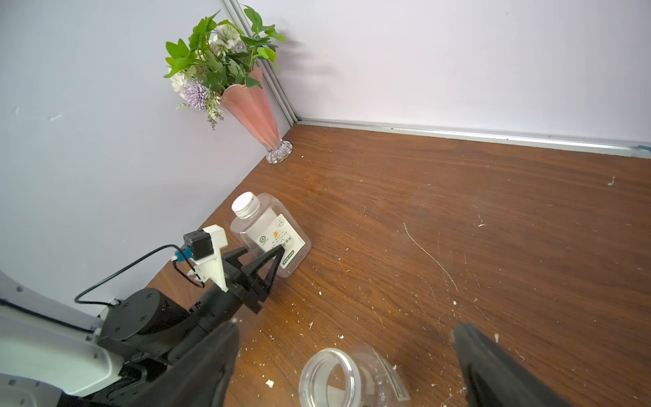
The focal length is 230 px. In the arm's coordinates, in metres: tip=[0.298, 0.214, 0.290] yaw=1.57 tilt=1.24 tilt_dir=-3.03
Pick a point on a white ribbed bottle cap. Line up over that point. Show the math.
White ribbed bottle cap: at (245, 207)
Where the gripper would land: (409, 403)
Error right in the image ≈ -0.192 m
Error up in the image ≈ 0.219 m
Image right, in the arm's axes = (cos(yaw), sin(yaw)) = (cos(1.57), sin(1.57)) = (0.001, 1.000)
Image up, in the arm's axes = (-sin(yaw), cos(yaw)) = (-1.000, 0.001)
Move = error right × image right + error up × image up = -0.192 × (0.001, 1.000) + 0.219 × (-1.000, 0.001) = (-0.219, -0.192) m
New position = tip + move = (0.298, 0.214) + (-0.219, -0.192) = (0.079, 0.022) m
Length of the move = √((-0.219)² + (-0.192)²) = 0.291 m
Already lined up (within 0.02 m)? 0.291 ≥ 0.02, so no
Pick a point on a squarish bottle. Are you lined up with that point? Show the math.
Squarish bottle: at (265, 226)
Where the gripper would land: (409, 403)
Error right in the image ≈ -0.175 m
Error up in the image ≈ 0.206 m
Image right, in the arm's axes = (cos(yaw), sin(yaw)) = (cos(1.57), sin(1.57)) = (0.001, 1.000)
Image up, in the arm's axes = (-sin(yaw), cos(yaw)) = (-1.000, 0.001)
Move = error right × image right + error up × image up = -0.175 × (0.001, 1.000) + 0.206 × (-1.000, 0.001) = (-0.206, -0.175) m
New position = tip + move = (0.298, 0.214) + (-0.206, -0.175) = (0.092, 0.039) m
Length of the move = √((-0.206)² + (-0.175)²) = 0.270 m
Lined up (within 0.02 m)? 0.270 ≥ 0.02, so no
